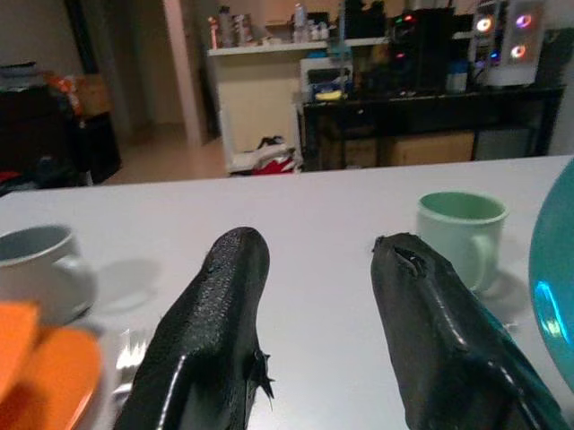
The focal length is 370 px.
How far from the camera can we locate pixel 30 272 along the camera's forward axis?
315 mm

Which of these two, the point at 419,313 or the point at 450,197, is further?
the point at 450,197

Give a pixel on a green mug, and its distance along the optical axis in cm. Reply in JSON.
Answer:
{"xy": [457, 227], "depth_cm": 32.5}

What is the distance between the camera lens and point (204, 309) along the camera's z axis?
6.4cm

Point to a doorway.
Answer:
[134, 81]

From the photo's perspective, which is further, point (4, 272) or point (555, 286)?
point (4, 272)

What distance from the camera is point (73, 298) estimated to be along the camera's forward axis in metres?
0.352

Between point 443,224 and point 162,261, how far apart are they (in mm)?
332

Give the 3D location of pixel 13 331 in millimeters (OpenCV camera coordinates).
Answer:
(-194, 81, 255)

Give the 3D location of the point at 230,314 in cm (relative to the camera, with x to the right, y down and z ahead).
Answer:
(-1.0, 1.7, 6.3)

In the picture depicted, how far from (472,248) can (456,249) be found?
0.042 feet

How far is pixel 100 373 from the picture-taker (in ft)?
0.904

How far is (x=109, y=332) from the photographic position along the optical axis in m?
0.341

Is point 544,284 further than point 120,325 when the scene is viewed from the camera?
No

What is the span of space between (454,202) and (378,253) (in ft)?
1.090

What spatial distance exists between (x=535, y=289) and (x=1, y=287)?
1.324 ft

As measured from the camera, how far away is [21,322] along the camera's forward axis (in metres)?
0.261

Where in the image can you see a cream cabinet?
(261,98)

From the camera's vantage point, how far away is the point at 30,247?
36.7 cm

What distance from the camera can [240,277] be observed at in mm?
71
